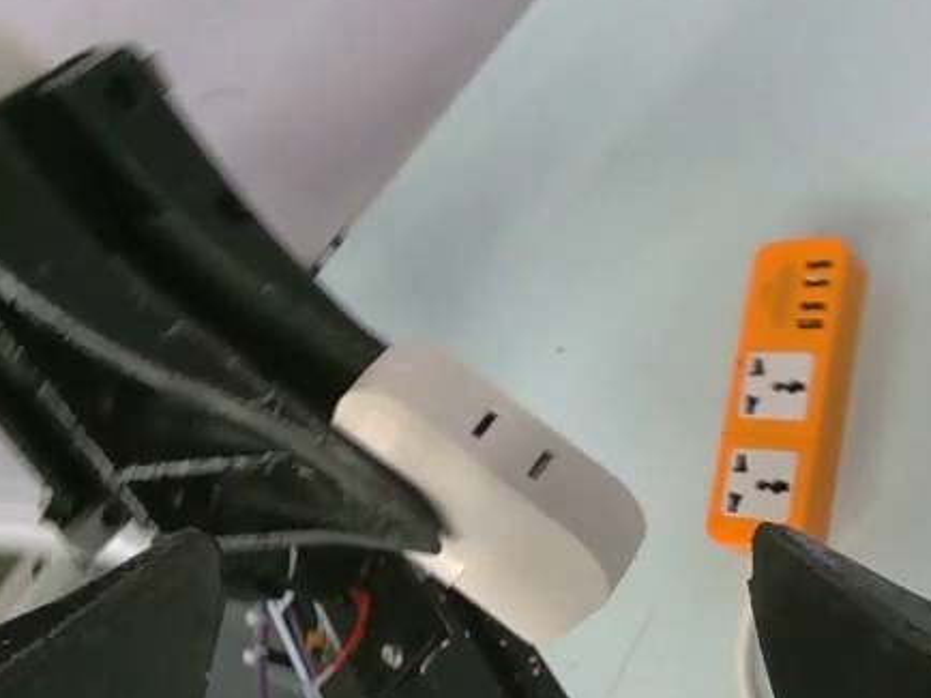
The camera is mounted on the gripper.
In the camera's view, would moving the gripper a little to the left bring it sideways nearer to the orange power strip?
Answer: no
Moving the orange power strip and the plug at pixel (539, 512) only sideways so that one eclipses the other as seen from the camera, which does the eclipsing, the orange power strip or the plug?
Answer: the plug
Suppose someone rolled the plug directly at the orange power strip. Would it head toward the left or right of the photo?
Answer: right
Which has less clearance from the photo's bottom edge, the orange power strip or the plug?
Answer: the plug
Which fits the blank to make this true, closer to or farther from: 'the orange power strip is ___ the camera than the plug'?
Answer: farther from
